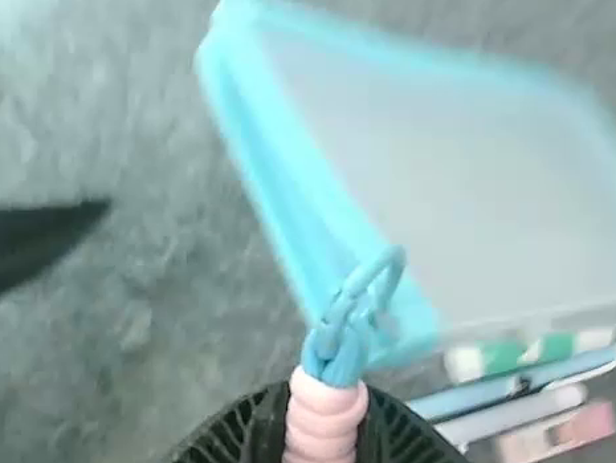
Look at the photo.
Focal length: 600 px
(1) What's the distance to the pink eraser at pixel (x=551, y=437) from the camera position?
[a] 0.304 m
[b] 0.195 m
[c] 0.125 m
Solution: [a]
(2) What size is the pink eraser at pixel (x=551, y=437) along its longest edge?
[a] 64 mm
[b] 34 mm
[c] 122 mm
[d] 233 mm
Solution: [a]
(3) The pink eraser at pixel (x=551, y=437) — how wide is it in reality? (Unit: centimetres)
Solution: 1.9 cm
